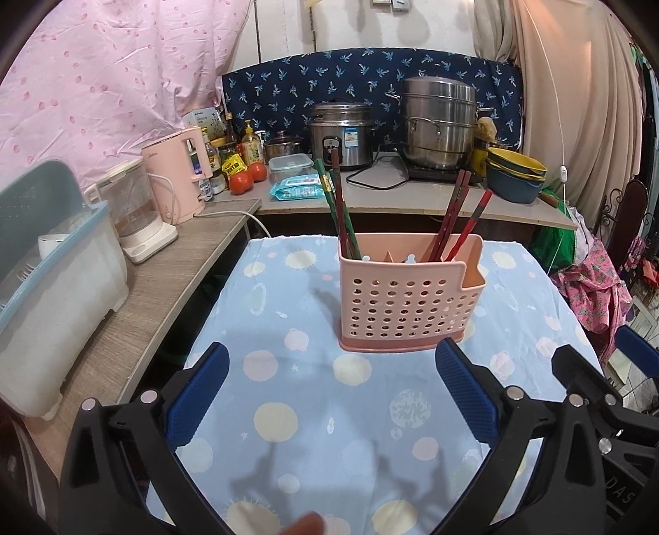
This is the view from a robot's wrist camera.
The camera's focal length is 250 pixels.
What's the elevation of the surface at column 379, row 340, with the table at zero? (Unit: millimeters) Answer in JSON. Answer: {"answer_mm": 19}
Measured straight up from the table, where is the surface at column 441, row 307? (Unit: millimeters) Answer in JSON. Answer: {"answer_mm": 76}
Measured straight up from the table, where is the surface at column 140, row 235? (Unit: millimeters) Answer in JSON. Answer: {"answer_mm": 79}
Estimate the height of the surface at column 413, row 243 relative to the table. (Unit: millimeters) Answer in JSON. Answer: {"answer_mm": 124}
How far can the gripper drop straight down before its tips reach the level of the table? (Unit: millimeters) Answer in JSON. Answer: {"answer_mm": 189}
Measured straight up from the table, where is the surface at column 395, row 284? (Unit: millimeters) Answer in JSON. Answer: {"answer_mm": 114}
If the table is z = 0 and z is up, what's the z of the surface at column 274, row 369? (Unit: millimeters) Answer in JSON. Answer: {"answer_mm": 0}
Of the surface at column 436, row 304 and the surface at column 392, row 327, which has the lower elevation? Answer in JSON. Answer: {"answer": "surface at column 392, row 327"}
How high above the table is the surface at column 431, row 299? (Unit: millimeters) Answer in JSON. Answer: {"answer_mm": 91}
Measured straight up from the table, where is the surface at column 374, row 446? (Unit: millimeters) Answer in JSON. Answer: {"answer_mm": 0}
